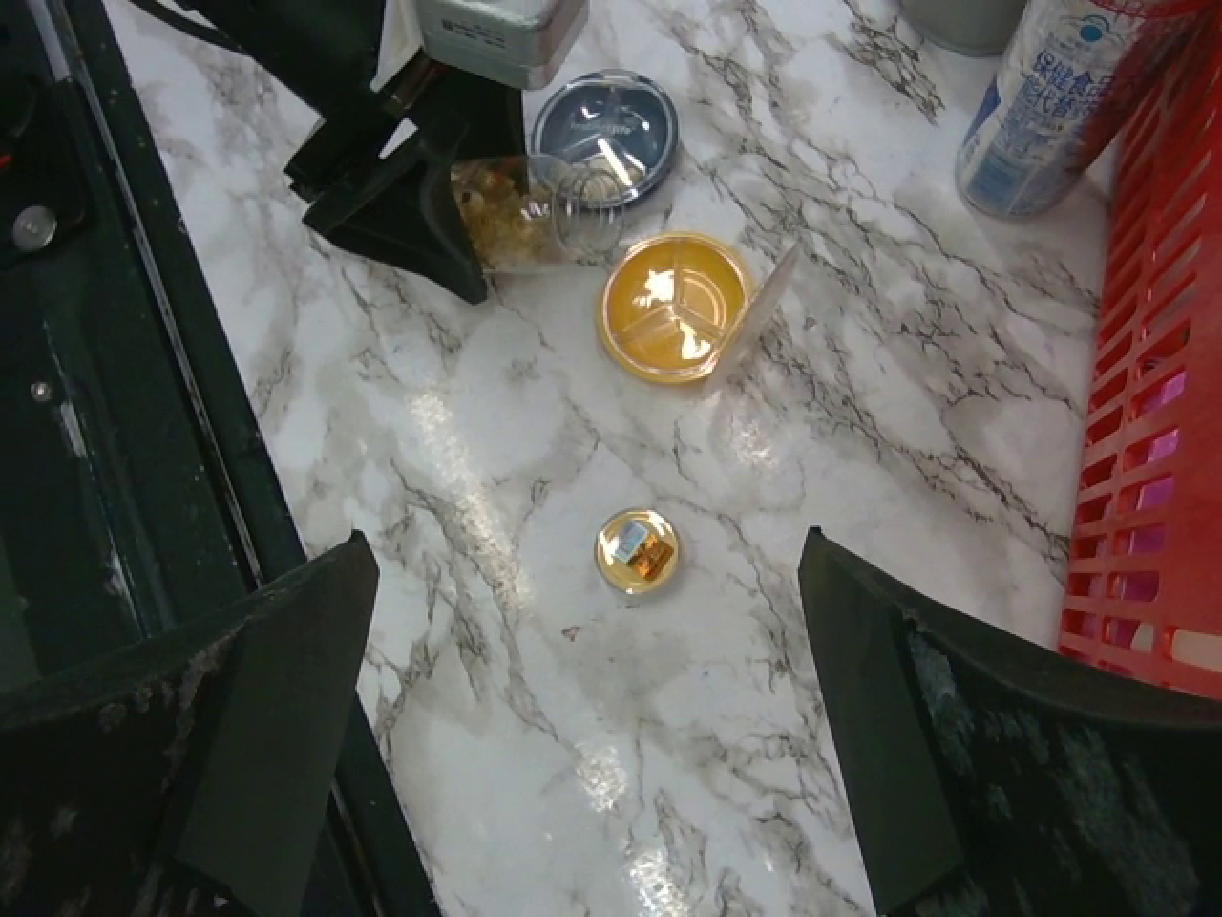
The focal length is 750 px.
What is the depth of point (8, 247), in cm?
44.1
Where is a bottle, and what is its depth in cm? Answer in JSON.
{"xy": [1083, 62], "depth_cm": 24.9}
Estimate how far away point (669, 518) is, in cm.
35.0
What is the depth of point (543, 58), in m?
0.213
